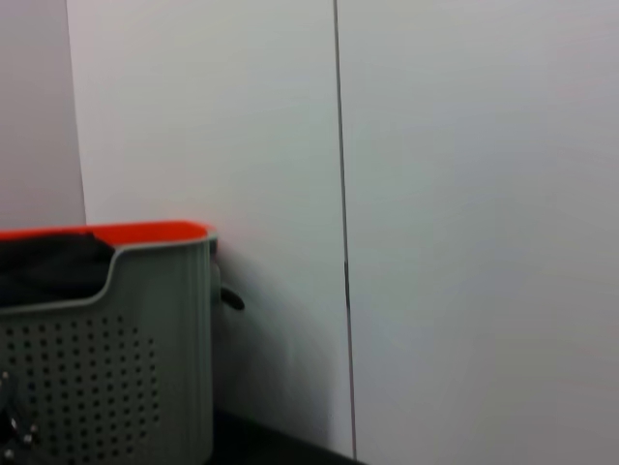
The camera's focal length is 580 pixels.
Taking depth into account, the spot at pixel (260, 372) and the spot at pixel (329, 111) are 30.9 centimetres apart.
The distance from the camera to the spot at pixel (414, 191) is 53.4 centimetres.
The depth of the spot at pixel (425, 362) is 55.8 centimetres.
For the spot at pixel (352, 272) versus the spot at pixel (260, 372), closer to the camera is the spot at pixel (352, 272).
